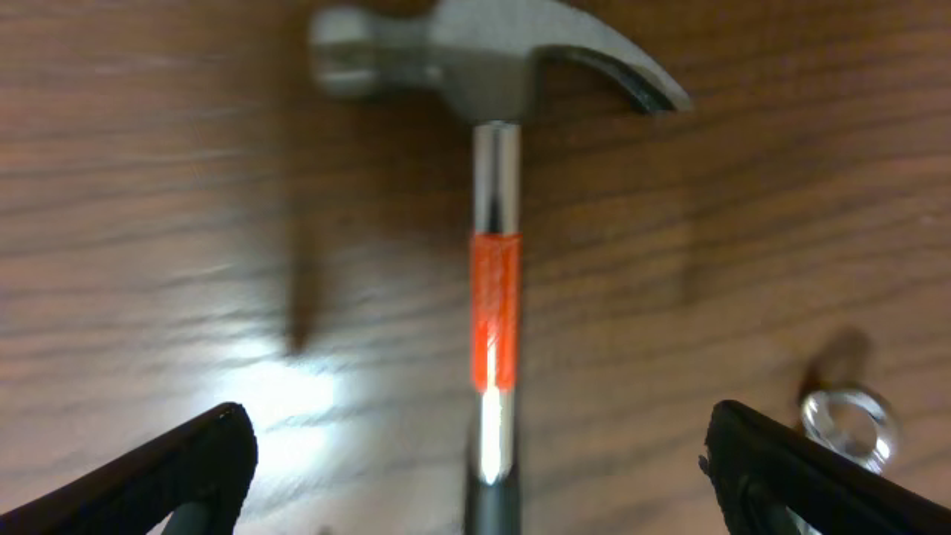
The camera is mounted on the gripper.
Prompt: Sideways adjustment for the small hammer @ (498, 238) (millimeters)?
Response: 6 millimetres right.

Prompt: In image space from the wrist cam, does the gripper go up or down toward the small hammer @ (498, 238)?
1. down
2. up
Response: 2

Prompt: how far forward must the claw go to be level with the small hammer @ (498, 238)
1. 20 millimetres
2. 30 millimetres
Response: 1

